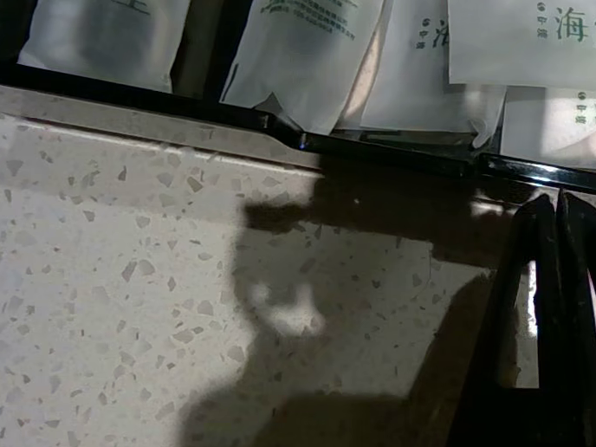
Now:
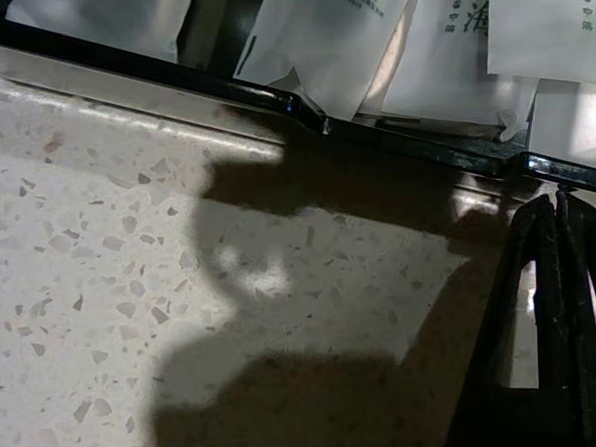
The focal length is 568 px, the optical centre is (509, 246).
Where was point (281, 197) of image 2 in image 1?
hidden
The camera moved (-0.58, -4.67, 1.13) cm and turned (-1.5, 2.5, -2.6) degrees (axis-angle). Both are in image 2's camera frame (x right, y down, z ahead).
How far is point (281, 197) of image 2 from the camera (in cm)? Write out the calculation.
In image 1: hidden, so can't triangulate
Estimated depth ~ 15.8 cm
